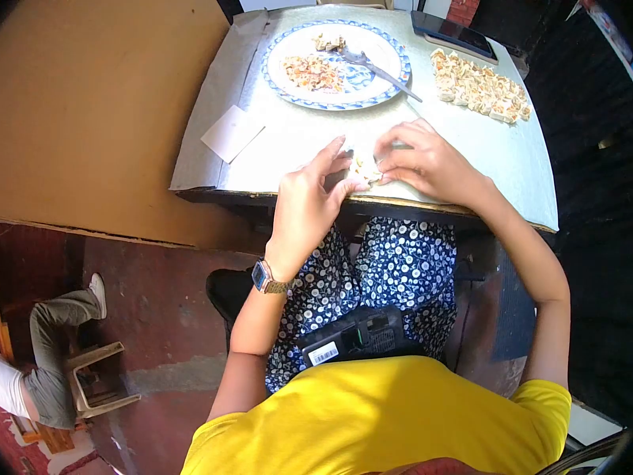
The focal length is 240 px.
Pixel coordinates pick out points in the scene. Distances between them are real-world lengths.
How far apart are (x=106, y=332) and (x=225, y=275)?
1061mm

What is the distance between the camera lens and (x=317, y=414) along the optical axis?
0.197 metres

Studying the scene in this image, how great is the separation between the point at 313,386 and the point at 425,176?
0.257m

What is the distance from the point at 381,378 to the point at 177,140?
16.65 inches

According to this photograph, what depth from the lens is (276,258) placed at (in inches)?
9.95

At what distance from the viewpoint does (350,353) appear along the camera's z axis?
0.391 meters

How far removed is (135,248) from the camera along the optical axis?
2.806 ft

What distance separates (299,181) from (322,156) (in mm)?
38

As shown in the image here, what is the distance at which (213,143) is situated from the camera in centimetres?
30.7

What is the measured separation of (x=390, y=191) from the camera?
281mm

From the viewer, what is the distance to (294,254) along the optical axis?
0.795 ft

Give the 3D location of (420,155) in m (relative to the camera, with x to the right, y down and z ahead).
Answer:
(0.104, -0.081, 0.217)

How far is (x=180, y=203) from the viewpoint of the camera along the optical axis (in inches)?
14.11

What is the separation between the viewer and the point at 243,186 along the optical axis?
29.6 centimetres

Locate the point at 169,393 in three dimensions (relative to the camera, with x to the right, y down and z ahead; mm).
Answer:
(-647, 701, 768)

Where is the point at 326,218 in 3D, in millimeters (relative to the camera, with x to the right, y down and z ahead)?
(10, -19, 244)

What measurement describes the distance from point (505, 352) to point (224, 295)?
101.1 cm

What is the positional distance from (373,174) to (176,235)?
0.339 m
